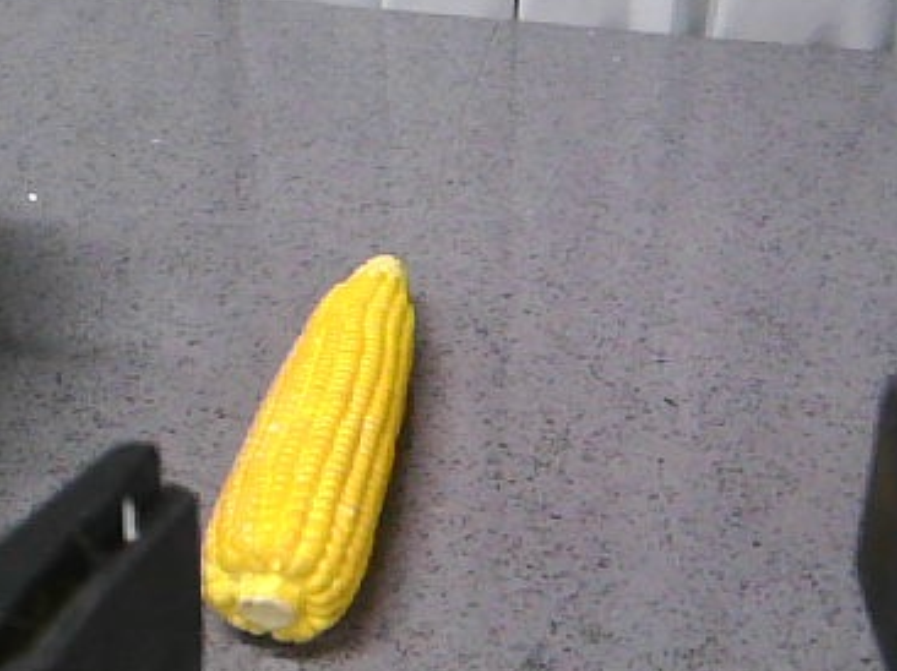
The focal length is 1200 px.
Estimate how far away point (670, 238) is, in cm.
58.2
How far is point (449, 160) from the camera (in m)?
0.639
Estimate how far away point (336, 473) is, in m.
0.383
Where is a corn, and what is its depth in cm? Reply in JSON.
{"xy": [292, 530], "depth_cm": 36.3}
